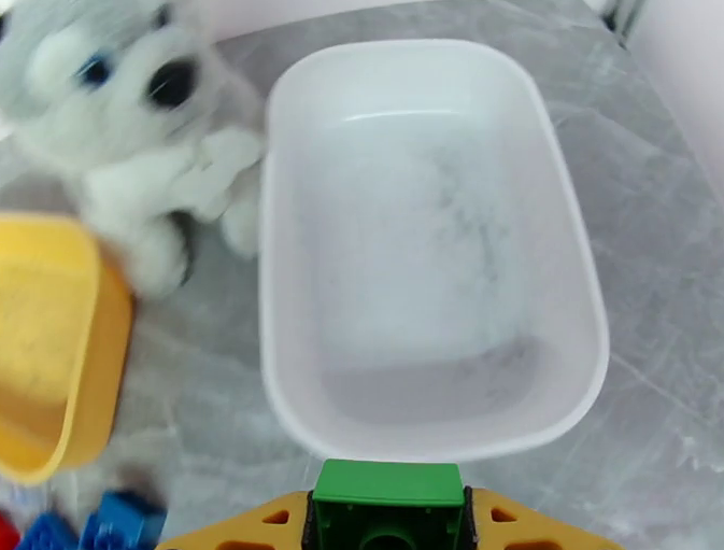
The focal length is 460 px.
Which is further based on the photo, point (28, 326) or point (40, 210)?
point (40, 210)

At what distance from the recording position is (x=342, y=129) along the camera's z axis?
0.31 meters

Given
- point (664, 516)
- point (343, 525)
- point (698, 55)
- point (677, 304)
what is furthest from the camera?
point (698, 55)

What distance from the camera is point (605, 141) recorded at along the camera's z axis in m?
0.31

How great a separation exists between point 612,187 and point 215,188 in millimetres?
270

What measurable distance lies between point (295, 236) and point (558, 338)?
0.16 m

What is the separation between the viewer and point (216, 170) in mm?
213

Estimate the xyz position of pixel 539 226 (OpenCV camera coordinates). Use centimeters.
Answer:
(10.6, -3.0, 25.8)

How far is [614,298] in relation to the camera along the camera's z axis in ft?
0.87

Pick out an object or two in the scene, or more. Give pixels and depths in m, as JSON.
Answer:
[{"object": "table", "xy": [684, 312], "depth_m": 0.258}, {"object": "white tub", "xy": [298, 408], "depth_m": 0.198}, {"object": "yellow tub", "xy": [6, 367], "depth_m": 0.264}, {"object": "green brick", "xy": [391, 501], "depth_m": 0.081}, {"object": "plush", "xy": [104, 118], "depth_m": 0.140}]

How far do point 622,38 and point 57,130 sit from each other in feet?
1.74

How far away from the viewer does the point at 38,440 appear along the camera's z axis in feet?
0.80

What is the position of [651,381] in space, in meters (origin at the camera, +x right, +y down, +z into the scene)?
(0.187, 0.068, 0.243)

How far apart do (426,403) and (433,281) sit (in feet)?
0.24

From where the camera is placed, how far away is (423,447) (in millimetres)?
193

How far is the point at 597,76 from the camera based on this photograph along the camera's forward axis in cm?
33.6

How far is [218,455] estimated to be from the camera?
0.24 meters

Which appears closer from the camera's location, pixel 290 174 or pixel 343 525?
pixel 343 525
